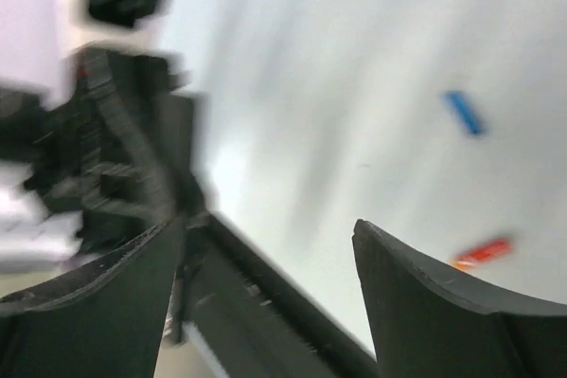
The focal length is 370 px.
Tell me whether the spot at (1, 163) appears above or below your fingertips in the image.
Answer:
above
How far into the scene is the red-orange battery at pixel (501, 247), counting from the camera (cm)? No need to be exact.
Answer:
26 cm
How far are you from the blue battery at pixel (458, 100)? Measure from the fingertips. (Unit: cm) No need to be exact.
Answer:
22 cm
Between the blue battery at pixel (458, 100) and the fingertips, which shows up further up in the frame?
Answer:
the blue battery at pixel (458, 100)
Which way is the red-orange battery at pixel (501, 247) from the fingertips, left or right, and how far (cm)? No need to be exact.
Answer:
right by 16 cm
